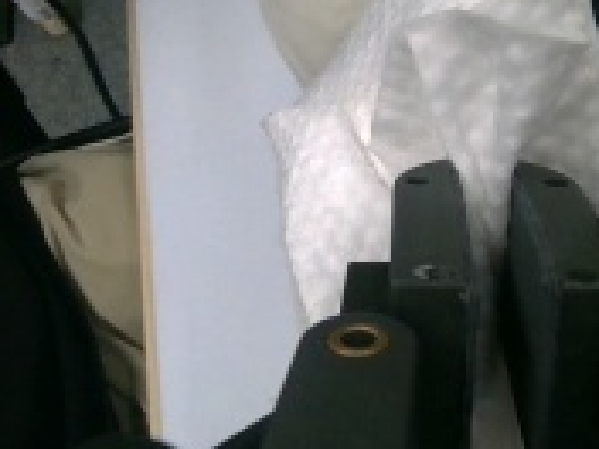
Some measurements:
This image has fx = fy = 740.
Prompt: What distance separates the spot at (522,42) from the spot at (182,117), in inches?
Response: approx. 8.9 inches

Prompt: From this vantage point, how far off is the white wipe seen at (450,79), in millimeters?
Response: approx. 97 millimeters

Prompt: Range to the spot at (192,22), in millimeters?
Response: approx. 323 millimeters

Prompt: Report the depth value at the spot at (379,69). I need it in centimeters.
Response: approx. 11.5 centimeters

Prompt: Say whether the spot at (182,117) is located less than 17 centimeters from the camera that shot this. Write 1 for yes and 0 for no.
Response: 0

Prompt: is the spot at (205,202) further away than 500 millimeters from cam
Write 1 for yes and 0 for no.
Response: 0

